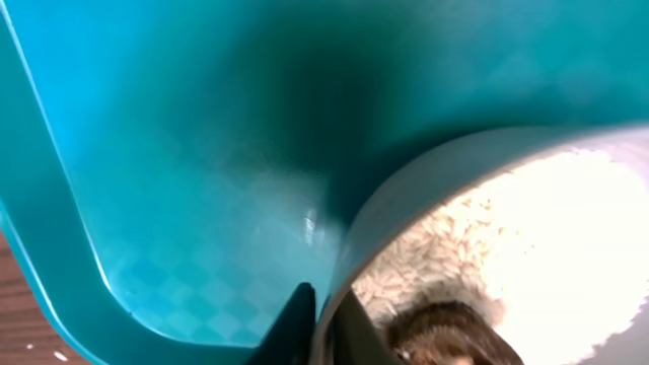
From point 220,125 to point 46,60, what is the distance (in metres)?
0.056

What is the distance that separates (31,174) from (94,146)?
0.88 inches

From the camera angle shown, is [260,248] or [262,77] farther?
[260,248]

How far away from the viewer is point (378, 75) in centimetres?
9.6

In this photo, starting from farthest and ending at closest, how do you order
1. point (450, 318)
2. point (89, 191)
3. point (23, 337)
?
1. point (23, 337)
2. point (89, 191)
3. point (450, 318)

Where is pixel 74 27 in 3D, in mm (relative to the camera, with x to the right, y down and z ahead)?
(-73, -45, 96)

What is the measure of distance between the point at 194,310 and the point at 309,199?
0.074 metres

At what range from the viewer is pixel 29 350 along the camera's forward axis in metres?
0.162

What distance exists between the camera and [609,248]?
0.099 meters

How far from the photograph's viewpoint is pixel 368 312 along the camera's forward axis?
0.101 m

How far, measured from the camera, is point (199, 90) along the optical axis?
0.101m

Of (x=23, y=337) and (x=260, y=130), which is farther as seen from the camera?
(x=23, y=337)

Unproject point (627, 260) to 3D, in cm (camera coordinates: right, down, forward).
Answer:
(9.5, 2.4, 10.1)

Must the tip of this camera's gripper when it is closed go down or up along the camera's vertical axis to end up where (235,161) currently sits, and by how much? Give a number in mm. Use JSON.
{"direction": "up", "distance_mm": 41}

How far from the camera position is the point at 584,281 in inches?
4.08

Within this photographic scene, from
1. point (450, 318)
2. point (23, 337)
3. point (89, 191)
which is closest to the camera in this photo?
point (450, 318)

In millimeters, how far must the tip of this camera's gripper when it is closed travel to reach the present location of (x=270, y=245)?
35

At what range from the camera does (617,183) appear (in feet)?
0.303

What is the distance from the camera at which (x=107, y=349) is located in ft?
0.447

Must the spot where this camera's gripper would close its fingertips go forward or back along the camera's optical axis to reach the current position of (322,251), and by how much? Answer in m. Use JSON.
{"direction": "forward", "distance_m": 0.027}

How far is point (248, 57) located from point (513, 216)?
0.295 feet

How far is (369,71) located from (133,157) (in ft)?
0.274

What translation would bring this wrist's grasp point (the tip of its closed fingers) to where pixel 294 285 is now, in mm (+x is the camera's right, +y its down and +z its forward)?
(-10, 6, 34)

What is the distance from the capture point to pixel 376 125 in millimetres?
102

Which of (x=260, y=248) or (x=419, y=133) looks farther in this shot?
(x=260, y=248)

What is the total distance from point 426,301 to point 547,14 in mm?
87

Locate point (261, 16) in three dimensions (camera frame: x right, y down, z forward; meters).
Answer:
(-0.017, -0.046, 0.092)
